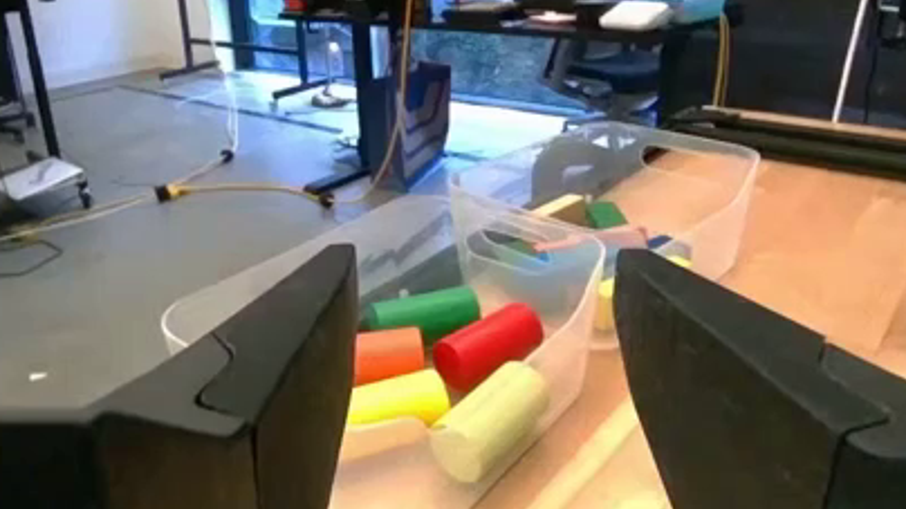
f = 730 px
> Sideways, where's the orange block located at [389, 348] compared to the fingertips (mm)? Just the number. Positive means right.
-18
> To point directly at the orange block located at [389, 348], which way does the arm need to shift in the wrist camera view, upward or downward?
down
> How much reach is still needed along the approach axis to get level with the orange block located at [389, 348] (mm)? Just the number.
225
